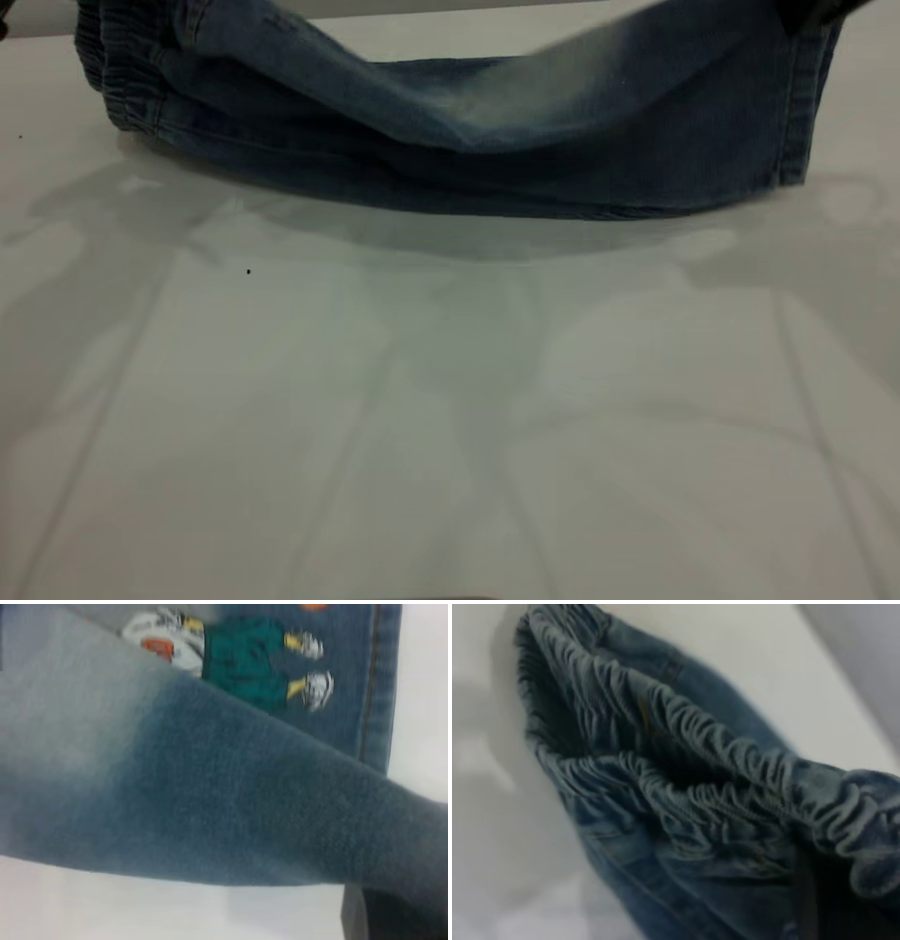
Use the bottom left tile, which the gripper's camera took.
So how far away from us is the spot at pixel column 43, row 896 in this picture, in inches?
The depth is 12.0 inches.
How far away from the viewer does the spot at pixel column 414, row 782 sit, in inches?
Somewhere near 11.4 inches.
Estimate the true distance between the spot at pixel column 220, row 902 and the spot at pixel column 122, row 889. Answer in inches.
Around 2.8 inches.
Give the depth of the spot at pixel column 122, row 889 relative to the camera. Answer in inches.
Depth: 11.9 inches.
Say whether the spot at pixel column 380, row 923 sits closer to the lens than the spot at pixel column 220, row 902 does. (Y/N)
Y
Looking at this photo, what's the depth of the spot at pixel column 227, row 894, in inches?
I'd estimate 11.7 inches.
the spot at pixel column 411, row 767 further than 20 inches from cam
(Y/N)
N
